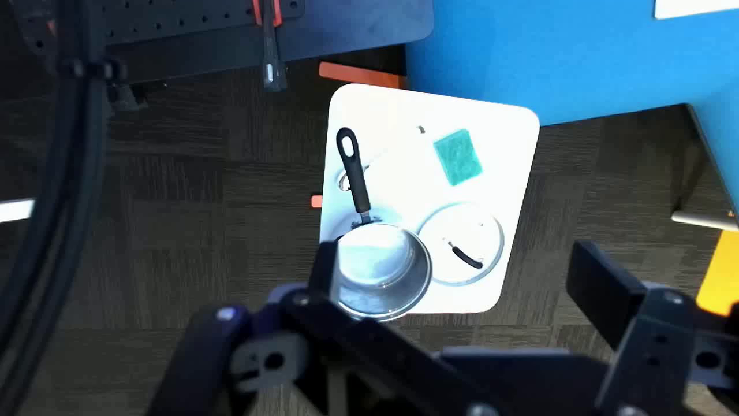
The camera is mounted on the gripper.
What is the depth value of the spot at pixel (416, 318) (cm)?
It's roughly 160.0 cm from the lens.
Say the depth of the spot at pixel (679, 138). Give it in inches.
Somewhere near 59.0 in.
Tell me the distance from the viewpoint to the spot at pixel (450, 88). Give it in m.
Its depth is about 0.852 m.
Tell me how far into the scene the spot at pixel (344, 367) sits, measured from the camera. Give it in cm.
9.2 cm from the camera.
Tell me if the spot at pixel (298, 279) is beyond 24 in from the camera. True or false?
True.
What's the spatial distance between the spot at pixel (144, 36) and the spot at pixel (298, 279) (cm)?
Around 102.2 cm.
